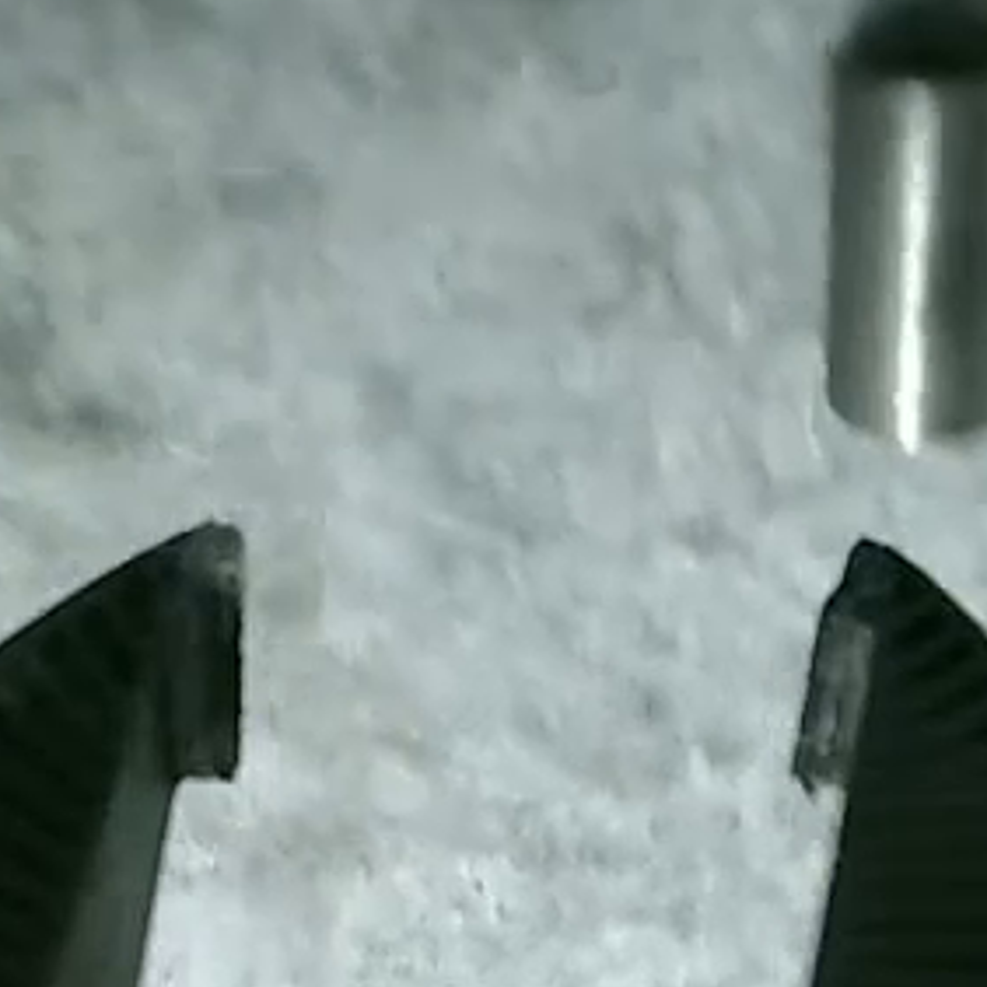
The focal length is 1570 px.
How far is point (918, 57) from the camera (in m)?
0.133
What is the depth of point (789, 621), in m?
0.172
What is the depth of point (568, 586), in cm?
17.3
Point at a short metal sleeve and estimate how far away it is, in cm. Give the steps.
Location: (936, 229)
Opposite edges: (941, 8), (941, 439)
Apparent size = 439 - 8 = 431 px
Real size ≈ 3.8 cm
Depth = focal length * real size / apparent size = 1570 * 3.8 / 431 = 13.8 cm
